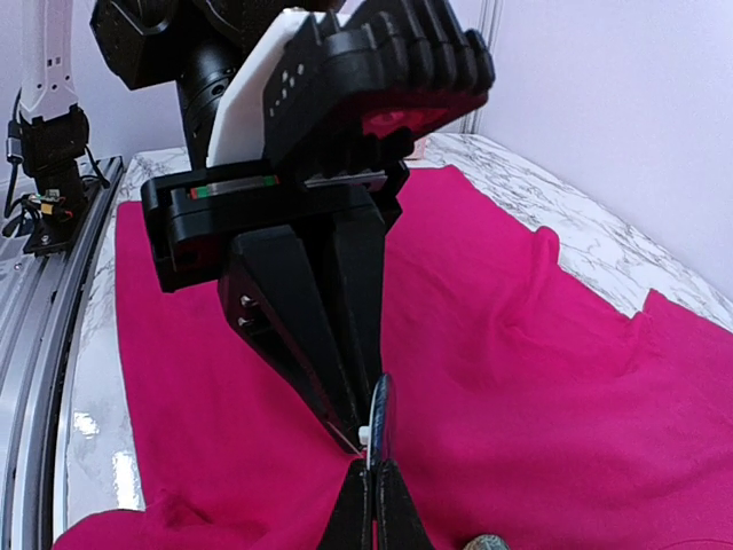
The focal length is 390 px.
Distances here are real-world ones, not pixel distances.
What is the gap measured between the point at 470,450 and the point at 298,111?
0.651 ft

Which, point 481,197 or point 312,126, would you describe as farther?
point 481,197

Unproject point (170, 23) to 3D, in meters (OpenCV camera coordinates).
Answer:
(-0.094, -0.118, 0.143)

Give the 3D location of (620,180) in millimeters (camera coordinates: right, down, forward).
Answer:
(408, -150, 532)

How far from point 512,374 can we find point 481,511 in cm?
10.8

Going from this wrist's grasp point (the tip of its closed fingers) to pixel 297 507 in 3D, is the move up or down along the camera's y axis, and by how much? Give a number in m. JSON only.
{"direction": "down", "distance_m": 0.060}

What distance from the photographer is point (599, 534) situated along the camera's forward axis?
0.155 meters

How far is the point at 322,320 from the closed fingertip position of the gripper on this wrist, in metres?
0.049

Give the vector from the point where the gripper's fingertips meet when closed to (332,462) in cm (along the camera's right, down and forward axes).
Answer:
(-2.0, 4.6, 9.4)

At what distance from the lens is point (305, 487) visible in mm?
174

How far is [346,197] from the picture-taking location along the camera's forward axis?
131 mm

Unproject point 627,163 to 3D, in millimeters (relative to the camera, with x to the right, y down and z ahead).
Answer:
(412, -175, 512)

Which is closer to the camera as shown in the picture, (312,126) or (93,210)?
(312,126)

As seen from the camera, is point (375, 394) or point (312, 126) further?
point (375, 394)

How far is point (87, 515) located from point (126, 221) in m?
0.312

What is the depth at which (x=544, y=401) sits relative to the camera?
23.3 cm

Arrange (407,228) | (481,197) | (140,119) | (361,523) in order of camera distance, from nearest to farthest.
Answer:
1. (361,523)
2. (407,228)
3. (481,197)
4. (140,119)

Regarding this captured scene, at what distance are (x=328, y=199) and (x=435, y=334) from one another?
17.6cm

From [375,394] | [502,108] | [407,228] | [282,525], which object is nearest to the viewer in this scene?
[375,394]

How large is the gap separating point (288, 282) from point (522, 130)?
2.435 ft

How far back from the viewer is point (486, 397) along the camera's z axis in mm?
236

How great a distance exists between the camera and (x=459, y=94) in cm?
7.2

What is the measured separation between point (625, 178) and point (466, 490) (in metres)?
0.563

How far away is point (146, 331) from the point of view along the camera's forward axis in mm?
248

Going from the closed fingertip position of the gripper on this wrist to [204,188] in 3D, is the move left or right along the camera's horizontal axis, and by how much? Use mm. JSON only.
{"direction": "left", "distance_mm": 52}

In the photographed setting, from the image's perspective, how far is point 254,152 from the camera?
4.90 inches

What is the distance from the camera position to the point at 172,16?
0.463 ft
